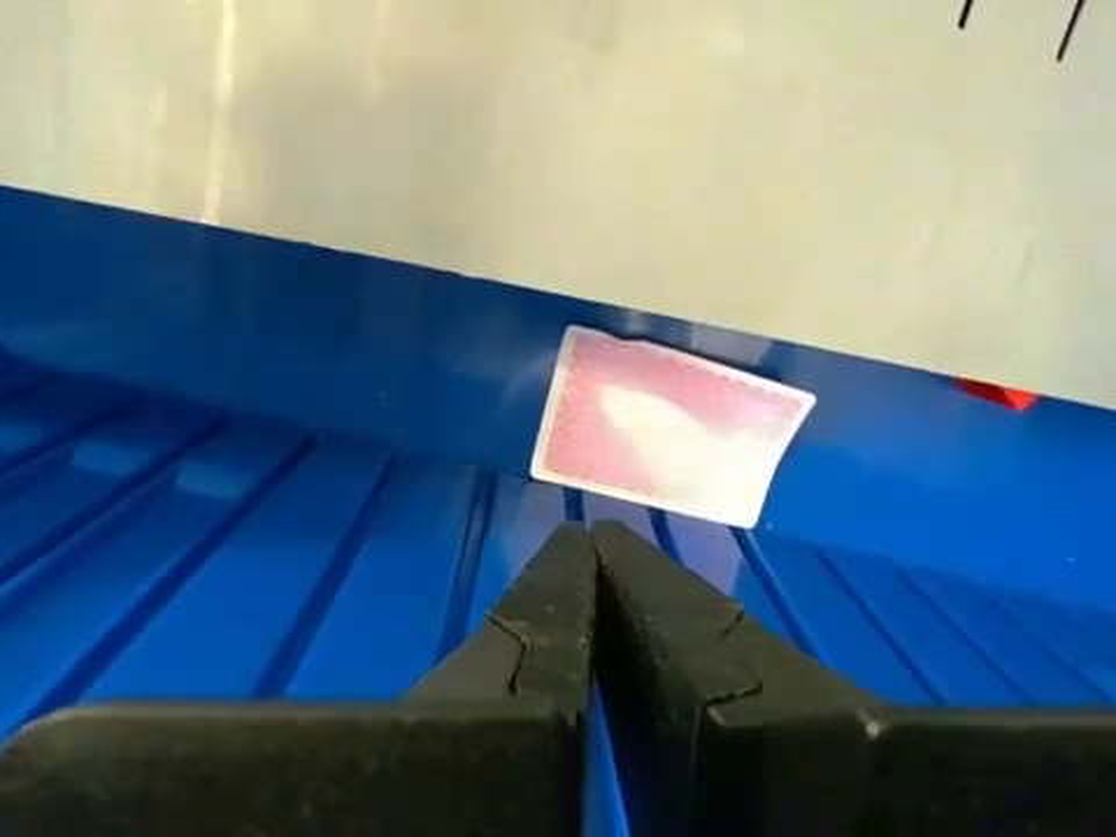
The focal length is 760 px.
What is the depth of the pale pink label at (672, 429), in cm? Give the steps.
Actual size ≈ 5.6 cm
Edges: (654, 505), (691, 356)
Size in the image = √((691 - 654)² + (505 - 356)²) = 154 px
Depth = focal length × actual size / size in the image = 760 × 5.6 / 154 = 27.6 cm
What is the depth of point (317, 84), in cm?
18.9
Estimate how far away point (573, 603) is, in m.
0.077
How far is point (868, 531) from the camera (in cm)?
28.7
